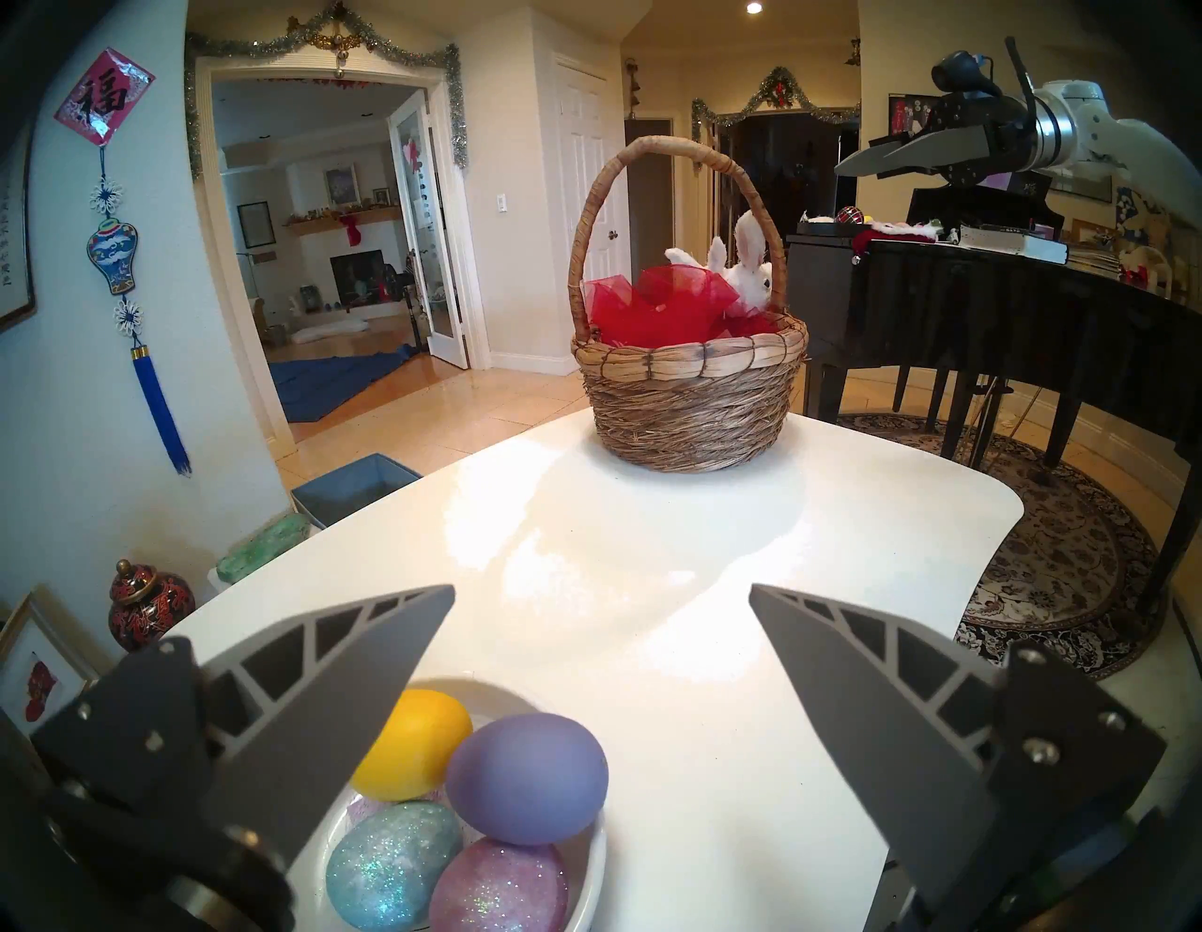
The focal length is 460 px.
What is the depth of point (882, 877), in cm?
15.2
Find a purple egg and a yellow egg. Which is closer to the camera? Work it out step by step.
Purple egg: at (527, 781), depth ≈ 12.5 cm
Yellow egg: at (427, 723), depth ≈ 16.0 cm
Comparison: 12.5 < 16.0
Closer: purple egg
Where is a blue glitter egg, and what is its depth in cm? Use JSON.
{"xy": [386, 868], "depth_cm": 12.3}
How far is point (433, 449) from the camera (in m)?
2.362
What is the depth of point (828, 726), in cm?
7.6
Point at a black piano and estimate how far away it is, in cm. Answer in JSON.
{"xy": [958, 289], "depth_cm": 88.8}
